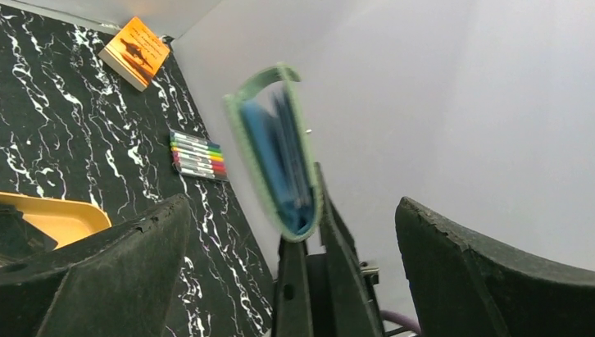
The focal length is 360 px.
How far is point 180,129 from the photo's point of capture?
79.7cm

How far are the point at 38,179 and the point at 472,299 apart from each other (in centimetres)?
57.7

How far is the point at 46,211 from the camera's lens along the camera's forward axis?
0.466m

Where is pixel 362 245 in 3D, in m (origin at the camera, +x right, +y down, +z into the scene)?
(0.139, 0.164, 0.761)

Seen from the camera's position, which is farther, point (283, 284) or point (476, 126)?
point (476, 126)

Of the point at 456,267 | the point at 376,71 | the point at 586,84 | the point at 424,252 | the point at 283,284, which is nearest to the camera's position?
the point at 456,267

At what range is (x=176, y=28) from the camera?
2.950ft

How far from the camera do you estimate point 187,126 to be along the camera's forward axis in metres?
0.820

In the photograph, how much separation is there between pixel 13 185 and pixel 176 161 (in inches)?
11.48

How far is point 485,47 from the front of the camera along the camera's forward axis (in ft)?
2.074

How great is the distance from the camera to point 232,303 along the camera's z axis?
2.260 ft

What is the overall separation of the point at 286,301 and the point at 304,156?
0.323ft

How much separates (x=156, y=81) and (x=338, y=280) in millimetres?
736

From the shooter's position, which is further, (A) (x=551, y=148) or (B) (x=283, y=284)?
(A) (x=551, y=148)

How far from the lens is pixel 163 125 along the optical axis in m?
0.754

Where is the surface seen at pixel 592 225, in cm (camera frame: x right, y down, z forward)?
(49.6, 9.5, 59.0)

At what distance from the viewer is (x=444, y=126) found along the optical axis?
67.3 centimetres

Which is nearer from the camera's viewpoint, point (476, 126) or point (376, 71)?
point (476, 126)

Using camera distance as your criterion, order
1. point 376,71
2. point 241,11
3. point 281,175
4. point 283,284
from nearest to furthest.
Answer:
point 281,175 < point 283,284 < point 376,71 < point 241,11

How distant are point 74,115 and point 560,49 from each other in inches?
32.43

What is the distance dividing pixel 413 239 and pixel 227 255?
2.154 ft

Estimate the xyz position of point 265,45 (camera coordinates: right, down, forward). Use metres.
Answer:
(-0.076, -0.287, 0.821)

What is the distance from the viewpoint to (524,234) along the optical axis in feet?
2.079
